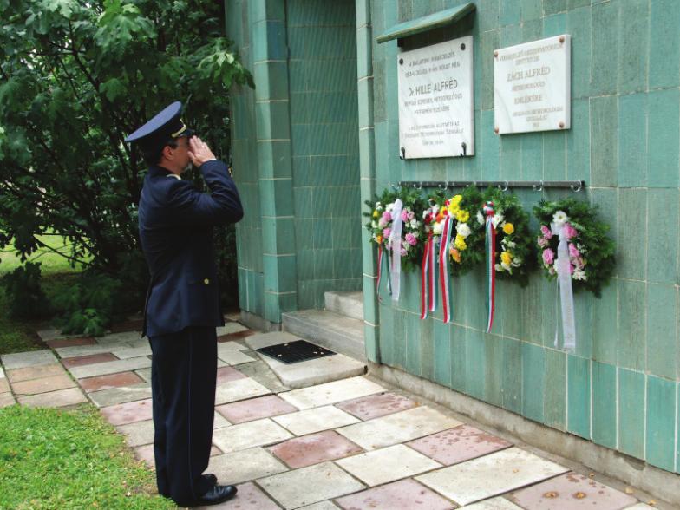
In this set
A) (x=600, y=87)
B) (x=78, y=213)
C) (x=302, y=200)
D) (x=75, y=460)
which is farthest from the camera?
(x=78, y=213)

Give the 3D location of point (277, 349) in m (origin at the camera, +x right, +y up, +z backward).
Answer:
(-0.52, -0.79, -6.54)

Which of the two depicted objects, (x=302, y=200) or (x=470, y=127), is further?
(x=302, y=200)

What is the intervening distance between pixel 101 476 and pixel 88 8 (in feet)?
16.4

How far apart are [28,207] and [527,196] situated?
20.3 feet

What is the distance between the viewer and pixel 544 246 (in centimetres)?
384

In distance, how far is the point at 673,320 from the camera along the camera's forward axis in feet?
11.2

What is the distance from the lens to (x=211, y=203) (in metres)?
3.56

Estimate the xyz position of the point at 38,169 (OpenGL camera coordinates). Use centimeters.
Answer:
(-318, 90, -830)

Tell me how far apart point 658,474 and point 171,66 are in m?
5.46

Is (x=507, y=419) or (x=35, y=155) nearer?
(x=507, y=419)

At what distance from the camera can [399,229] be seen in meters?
4.90

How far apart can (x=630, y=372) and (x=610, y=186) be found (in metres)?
0.87

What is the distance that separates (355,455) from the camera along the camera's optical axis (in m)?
4.34

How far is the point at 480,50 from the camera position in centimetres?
438

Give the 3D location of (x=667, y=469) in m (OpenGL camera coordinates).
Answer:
(1.47, -0.96, -3.53)

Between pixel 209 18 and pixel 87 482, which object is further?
pixel 209 18

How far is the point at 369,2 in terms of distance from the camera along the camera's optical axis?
5395 millimetres

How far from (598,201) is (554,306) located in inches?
23.9

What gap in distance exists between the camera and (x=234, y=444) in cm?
461

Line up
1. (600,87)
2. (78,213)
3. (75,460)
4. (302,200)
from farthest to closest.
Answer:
(78,213)
(302,200)
(75,460)
(600,87)

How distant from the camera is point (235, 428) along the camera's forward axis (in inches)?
192

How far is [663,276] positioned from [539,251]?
642 millimetres
